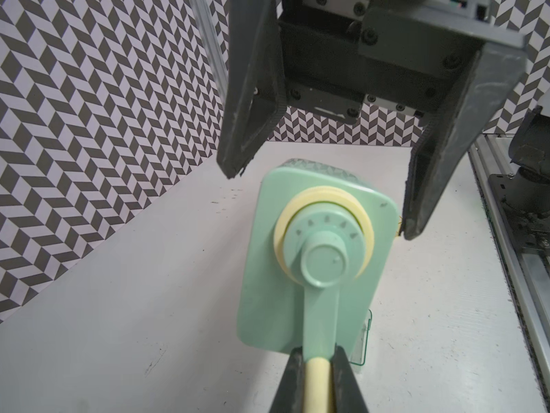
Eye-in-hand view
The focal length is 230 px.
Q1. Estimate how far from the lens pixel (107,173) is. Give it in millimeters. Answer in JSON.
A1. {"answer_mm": 525}

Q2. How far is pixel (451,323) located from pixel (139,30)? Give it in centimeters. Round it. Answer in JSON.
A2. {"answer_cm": 75}

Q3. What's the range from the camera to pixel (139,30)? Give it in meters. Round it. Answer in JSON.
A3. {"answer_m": 0.56}

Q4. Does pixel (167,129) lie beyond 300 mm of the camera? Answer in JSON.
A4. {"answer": true}

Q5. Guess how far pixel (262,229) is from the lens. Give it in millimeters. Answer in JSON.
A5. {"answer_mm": 90}

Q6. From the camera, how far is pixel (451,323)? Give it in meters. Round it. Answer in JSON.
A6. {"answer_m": 0.24}

